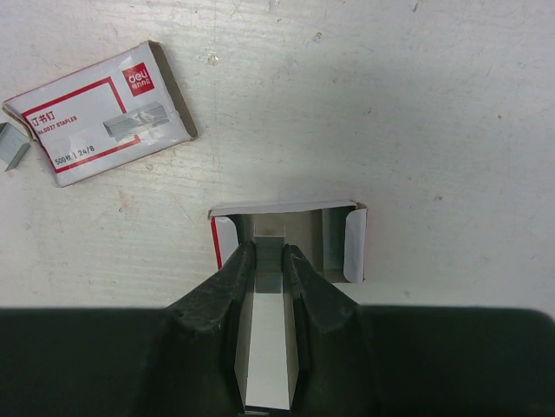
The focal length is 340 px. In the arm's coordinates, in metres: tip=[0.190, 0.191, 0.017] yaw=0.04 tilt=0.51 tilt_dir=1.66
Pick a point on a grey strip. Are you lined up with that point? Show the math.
Grey strip: pixel (268, 268)
Going straight down, the gripper lands at: (269, 247)
Error right in the picture: about 0.000 m
Error up in the picture: about -0.009 m
Picture right, in the arm's axes = (cos(yaw), sin(yaw)) = (cos(0.04), sin(0.04)) = (0.999, 0.040)
Picture up, in the arm's axes = (-sin(yaw), cos(yaw)) = (-0.040, 0.999)
Move = error right * picture right + error up * picture up = 0.000 * (0.999, 0.040) + (-0.009) * (-0.040, 0.999) = (0.000, -0.009) m
Goal = tip + move = (0.190, 0.191) + (0.000, -0.009) = (0.190, 0.182) m
Length of the move = sqrt(0.000^2 + (-0.009)^2) = 0.009 m
Lined up (within 0.02 m)? 0.009 < 0.02, so yes
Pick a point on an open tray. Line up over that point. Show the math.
Open tray: pixel (354, 248)
Going straight down, the gripper lands at: (269, 247)
Error right in the picture: about 0.039 m
Error up in the picture: about -0.004 m
Picture right, in the arm's axes = (cos(yaw), sin(yaw)) = (cos(0.04), sin(0.04)) = (0.999, 0.040)
Picture up, in the arm's axes = (-sin(yaw), cos(yaw)) = (-0.040, 0.999)
Move = error right * picture right + error up * picture up = 0.039 * (0.999, 0.040) + (-0.004) * (-0.040, 0.999) = (0.039, -0.002) m
Goal = tip + move = (0.190, 0.191) + (0.039, -0.002) = (0.229, 0.189) m
Length of the move = sqrt(0.039^2 + (-0.002)^2) = 0.039 m
Lined up to begin with (within 0.02 m)? 0.039 >= 0.02, so no
